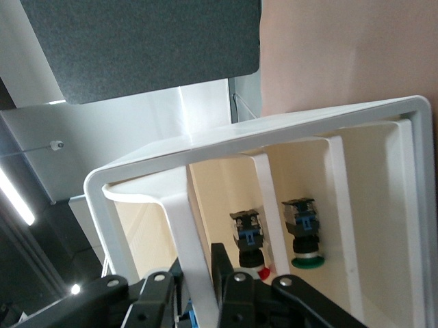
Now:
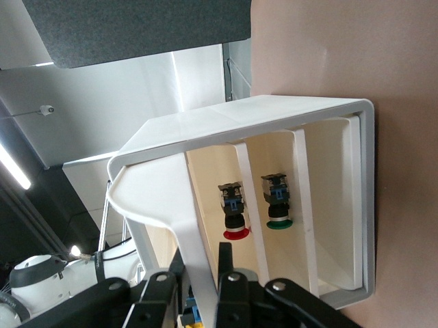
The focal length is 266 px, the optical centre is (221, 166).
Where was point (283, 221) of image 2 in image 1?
[313, 258]
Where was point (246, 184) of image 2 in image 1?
[268, 206]
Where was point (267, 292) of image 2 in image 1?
on the gripper
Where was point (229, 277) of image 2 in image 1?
on the gripper
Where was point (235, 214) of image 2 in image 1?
[251, 250]
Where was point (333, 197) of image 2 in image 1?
[375, 227]
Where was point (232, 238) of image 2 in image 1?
hidden
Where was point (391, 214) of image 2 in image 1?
out of view
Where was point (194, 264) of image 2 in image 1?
moved
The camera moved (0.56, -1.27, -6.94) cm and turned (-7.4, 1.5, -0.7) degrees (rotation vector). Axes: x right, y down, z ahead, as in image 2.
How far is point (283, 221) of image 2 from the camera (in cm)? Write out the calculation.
Match in image 1: (313, 258)
Lens distortion: small
Without the rotation = (313, 258) rotated by (7.4, -1.5, 0.7) degrees = (301, 221)
Disparity in x = 301 - 283 = 18 px
Pixels from centre = 301 - 221 = 80 px
Depth = (focal length * move right - pixels from centre * move ahead) / disparity = (266 * 0.56 - 80 * (-6.94)) / 18 = (148.96 - (-555.2)) / 18 = 704.16 / 18 = 39.1 cm
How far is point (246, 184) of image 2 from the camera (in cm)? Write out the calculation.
Match in image 1: (268, 206)
Lens distortion: small
Without the rotation = (268, 206) rotated by (7.4, -1.5, 0.7) degrees = (260, 172)
Disparity in x = 260 - 246 = 14 px
Pixels from centre = 260 - 221 = 39 px
Depth = (focal length * move right - pixels from centre * move ahead) / disparity = (266 * 0.56 - 39 * (-6.94)) / 14 = (148.96 - (-270.66)) / 14 = 419.62 / 14 = 30.0 cm
